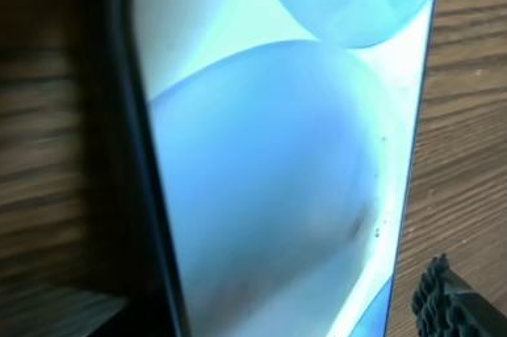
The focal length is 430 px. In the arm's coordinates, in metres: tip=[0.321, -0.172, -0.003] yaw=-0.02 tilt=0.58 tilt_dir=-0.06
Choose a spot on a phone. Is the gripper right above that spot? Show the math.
Phone: at (265, 13)
Going straight down, the gripper lands at: (277, 277)
Offset right in the picture ≈ -0.001 m
Offset up in the picture ≈ 0.060 m
Picture right, in the arm's axes = (cos(yaw), sin(yaw)) = (cos(-0.02), sin(-0.02)) = (1.000, -0.020)
Picture up, in the arm's axes = (-sin(yaw), cos(yaw)) = (0.020, 1.000)
Move = offset right * picture right + offset up * picture up = -0.001 * (1.000, -0.020) + 0.060 * (0.020, 1.000) = (0.000, 0.060) m
Target = tip + move = (0.321, -0.172) + (0.000, 0.060) = (0.321, -0.112) m
Distance to move = sqrt(0.000^2 + 0.060^2) = 0.060 m
Lined up (within 0.02 m)? 0.060 >= 0.02, so no
